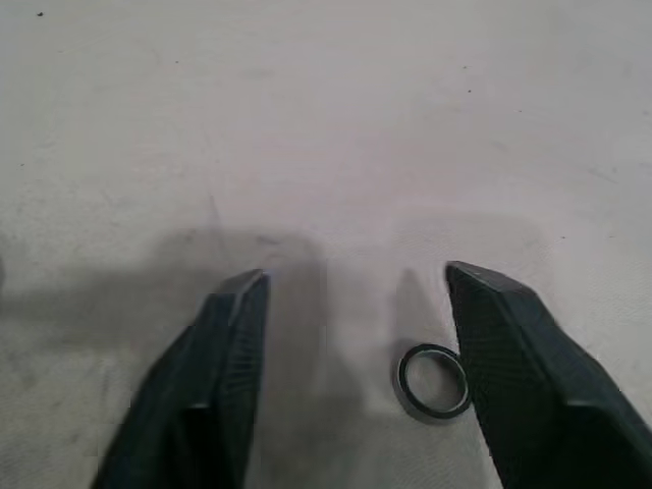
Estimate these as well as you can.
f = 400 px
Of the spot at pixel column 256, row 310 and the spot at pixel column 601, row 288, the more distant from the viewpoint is the spot at pixel column 601, row 288.
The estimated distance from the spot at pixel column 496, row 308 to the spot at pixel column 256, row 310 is 5.1 cm.
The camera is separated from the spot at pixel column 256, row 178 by 14.1 cm.
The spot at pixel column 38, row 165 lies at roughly 13.6 cm from the camera.
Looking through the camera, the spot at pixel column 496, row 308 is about 7.4 cm away.
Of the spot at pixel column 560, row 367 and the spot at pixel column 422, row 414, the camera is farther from the spot at pixel column 422, row 414.
